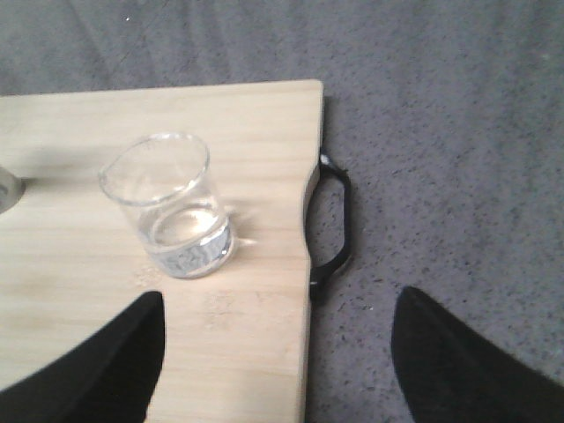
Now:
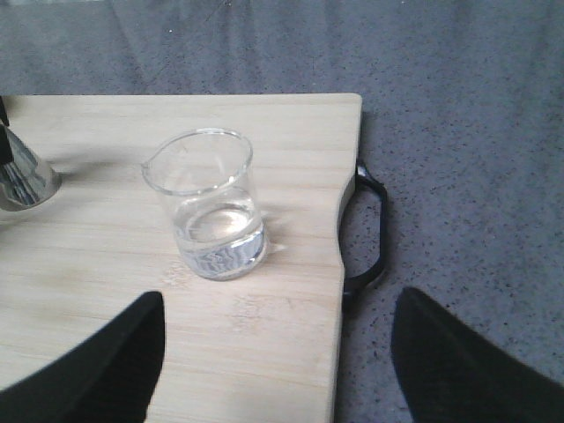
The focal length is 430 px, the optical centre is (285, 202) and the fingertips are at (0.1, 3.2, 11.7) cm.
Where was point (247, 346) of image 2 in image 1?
[219, 342]
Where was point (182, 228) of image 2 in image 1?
[147, 233]
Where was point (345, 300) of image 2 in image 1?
[313, 289]
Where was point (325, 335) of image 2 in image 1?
[294, 326]
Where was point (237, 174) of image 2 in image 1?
[197, 178]
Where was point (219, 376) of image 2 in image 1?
[195, 373]
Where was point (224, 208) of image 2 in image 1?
[189, 208]
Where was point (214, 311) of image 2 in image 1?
[186, 309]
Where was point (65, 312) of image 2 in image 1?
[39, 320]
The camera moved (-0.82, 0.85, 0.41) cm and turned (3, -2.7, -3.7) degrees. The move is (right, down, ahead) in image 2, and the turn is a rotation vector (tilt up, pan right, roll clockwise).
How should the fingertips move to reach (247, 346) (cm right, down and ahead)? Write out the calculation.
Same point in image 1: (219, 342)
Lens distortion: small
Without the rotation = (219, 342) rotated by (-3, 2.7, 3.7) degrees = (229, 362)
Disparity in x = 229 - 247 = -18 px
Pixels from centre = 229 - 285 = -56 px
Depth = (focal length · move right - pixels from centre · move ahead) / disparity = (430 · (-0.82) - (-56) · 0.41) / (-18) = (-352.6 - (-22.96)) / (-18) = -329.64 / (-18) = 18.3 cm
Right of the camera = (x - centre x) · depth / focal length = (247 - 285) · 18.3 / 430 = -1.6 cm
Down from the camera = (y - centre y) · depth / focal length = (346 - 202) · 18.3 / 430 = 6.1 cm
Offset = (right, down, depth) - fingertips = (-1.6, 6.1, 18.3) - (0.1, 3.2, 11.7) = (-1.7, 2.9, 6.6) cm
Between the fingers? no
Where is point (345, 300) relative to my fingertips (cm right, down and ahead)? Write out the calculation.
Same point in image 1: (313, 289)
Lens distortion: small
Without the rotation = (313, 289) rotated by (-3, 2.7, 3.7) degrees = (327, 315)
Disparity in x = 327 - 345 = -18 px
Pixels from centre = 327 - 285 = 42 px
Depth = (focal length · move right - pixels from centre · move ahead) / disparity = (430 · (-0.82) - 42 · 0.41) / (-18) = (-352.6 - 17.22) / (-18) = -369.82 / (-18) = 20.5 cm
Right of the camera = (x - centre x) · depth / focal length = (345 - 285) · 20.5 / 430 = 2.9 cm
Down from the camera = (y - centre y) · depth / focal length = (300 - 202) · 20.5 / 430 = 4.7 cm
Offset = (right, down, depth) - fingertips = (2.9, 4.7, 20.5) - (0.1, 3.2, 11.7) = (2.8, 1.5, 8.8) cm
Between the fingers? no
